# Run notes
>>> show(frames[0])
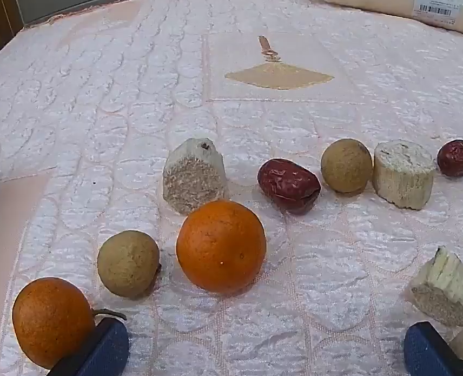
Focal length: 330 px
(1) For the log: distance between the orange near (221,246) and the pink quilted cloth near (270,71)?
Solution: About 6.8 inches, straight-line.
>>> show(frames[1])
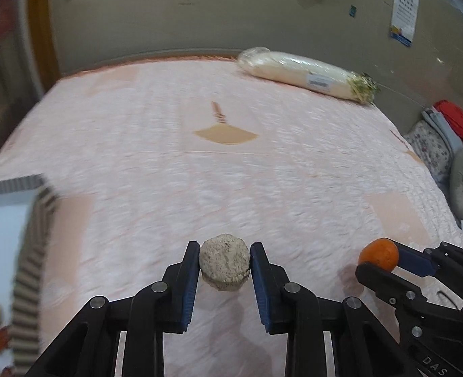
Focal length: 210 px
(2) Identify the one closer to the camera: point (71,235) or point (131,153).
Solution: Point (71,235) is the nearer one.
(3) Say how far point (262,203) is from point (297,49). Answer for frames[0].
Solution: About 7.0 inches.
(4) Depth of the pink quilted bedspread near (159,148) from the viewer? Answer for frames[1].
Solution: Around 8.6 inches.
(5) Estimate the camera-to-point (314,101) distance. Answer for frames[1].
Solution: I'd estimate 13.9 inches.
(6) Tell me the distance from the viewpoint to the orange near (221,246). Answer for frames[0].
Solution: That's 4.1 inches.
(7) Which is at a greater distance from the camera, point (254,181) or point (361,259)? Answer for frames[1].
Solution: My answer is point (254,181).
